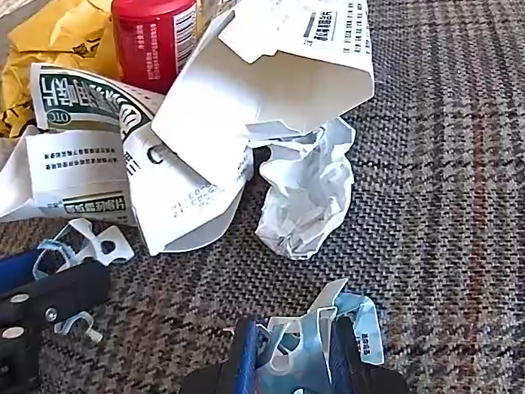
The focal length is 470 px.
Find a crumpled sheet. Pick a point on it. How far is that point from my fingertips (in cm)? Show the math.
Where the fingertips would meet: pixel (292, 348), depth ~ 12.9 cm
Crumpled sheet: pixel (309, 193), depth ~ 17.5 cm
Ahead = object depth - fingertip depth = 17.5 - 12.9 = 4.6 cm
Right of the fingertips ~ 0.7 cm
Down from the fingertips ~ -4.7 cm
Distance = sqrt(ahead**2 + right**2 + down**2) = sqrt(4.6**2 + 0.7**2 + (-4.7)**2) = 6.6 cm
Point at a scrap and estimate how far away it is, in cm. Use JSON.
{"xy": [86, 245], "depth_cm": 18.8}
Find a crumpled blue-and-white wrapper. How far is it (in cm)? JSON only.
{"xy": [301, 366], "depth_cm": 11.7}
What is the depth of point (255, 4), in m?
0.155
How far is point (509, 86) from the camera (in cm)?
19.3
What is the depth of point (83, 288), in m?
0.169
